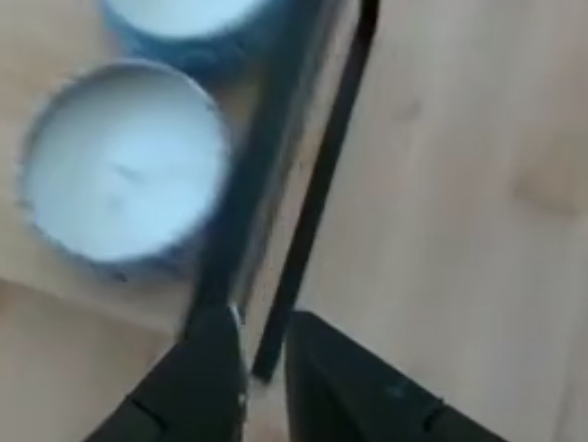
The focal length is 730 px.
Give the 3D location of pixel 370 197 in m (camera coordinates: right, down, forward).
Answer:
(0.042, -0.014, 0.433)

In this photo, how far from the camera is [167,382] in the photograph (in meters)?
0.079

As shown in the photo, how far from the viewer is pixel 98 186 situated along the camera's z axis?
200 millimetres

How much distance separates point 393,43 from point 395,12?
0.076 feet

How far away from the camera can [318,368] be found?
8.6 cm

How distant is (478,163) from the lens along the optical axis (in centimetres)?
44.4

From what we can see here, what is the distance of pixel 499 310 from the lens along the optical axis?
417 mm

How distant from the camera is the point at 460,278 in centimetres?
42.1

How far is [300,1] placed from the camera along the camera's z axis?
20.6 cm

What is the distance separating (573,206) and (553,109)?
0.062 m

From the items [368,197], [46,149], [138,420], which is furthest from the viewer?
[368,197]

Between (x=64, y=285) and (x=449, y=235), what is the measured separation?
24.4cm

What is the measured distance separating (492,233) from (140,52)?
0.890ft

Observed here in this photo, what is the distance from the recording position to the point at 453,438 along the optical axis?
71 mm

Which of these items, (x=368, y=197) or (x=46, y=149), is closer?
(x=46, y=149)

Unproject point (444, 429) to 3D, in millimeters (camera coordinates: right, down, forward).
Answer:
(14, 20, 72)

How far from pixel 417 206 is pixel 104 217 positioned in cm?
26.6

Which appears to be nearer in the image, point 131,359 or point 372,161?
point 131,359

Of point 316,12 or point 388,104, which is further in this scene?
point 388,104

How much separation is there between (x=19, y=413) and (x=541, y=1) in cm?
40.3

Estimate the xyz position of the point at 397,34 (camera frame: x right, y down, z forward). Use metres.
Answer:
(0.063, -0.117, 0.469)

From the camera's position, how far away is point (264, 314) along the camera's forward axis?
0.402 metres

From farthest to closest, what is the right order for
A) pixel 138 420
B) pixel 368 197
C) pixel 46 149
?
pixel 368 197 > pixel 46 149 > pixel 138 420
